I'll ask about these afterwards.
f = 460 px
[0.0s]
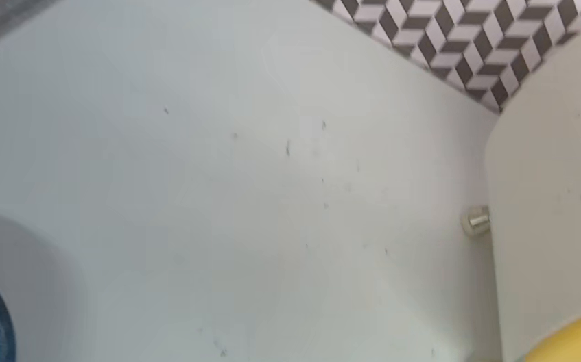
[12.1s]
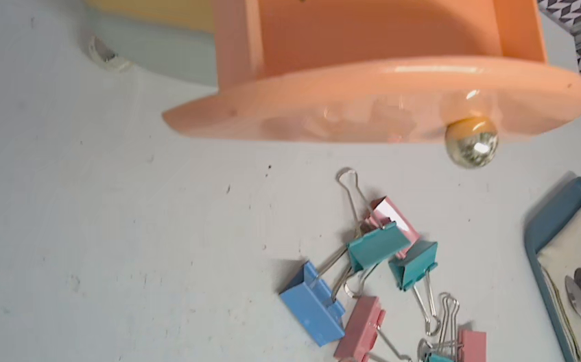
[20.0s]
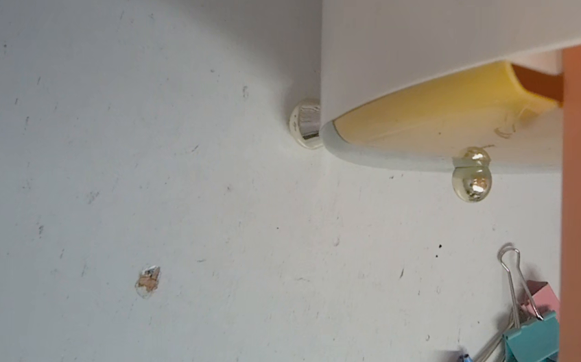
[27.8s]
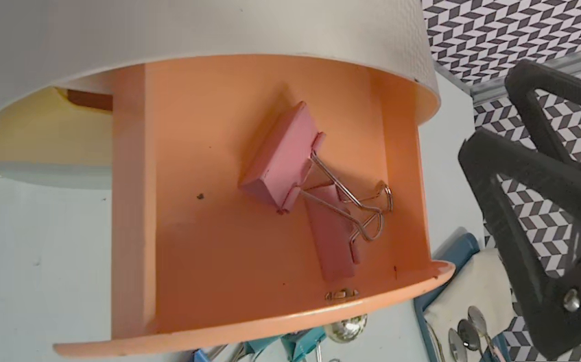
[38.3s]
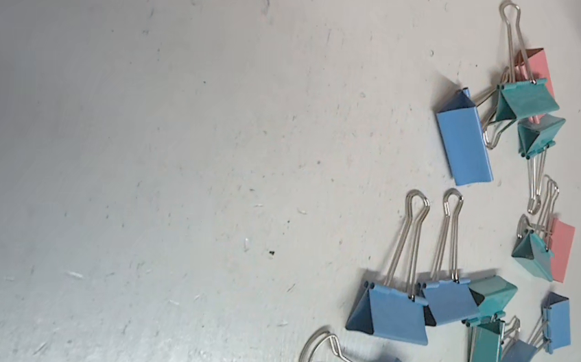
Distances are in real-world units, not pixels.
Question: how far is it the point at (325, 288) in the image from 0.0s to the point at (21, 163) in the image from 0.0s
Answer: Somewhere around 20.2 cm.

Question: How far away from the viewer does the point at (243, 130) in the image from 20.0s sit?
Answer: Looks like 25.4 cm.

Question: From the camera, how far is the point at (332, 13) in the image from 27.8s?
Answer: Around 20.0 cm.

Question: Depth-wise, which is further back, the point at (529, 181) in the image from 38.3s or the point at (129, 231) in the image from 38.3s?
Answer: The point at (529, 181) in the image from 38.3s is further away.

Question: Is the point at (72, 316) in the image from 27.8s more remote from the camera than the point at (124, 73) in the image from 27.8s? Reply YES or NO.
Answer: YES.

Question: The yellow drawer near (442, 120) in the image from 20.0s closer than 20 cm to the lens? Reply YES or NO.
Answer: YES.

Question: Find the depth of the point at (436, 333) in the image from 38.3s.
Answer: 30.6 cm, roughly.

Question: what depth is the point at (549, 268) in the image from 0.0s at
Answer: The point at (549, 268) in the image from 0.0s sits about 21.3 cm away.

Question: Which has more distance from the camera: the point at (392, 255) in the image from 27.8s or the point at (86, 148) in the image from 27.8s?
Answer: The point at (392, 255) in the image from 27.8s lies farther out.

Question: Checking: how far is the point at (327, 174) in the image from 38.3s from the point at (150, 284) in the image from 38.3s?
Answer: My estimate is 8.8 cm.

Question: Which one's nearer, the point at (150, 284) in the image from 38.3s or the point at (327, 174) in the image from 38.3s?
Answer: The point at (150, 284) in the image from 38.3s is nearer the lens.

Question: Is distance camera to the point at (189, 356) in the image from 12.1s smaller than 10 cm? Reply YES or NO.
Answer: NO.

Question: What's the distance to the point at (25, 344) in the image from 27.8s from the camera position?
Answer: About 34.5 cm from the camera.

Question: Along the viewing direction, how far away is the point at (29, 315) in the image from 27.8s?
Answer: I'd estimate 34.7 cm.

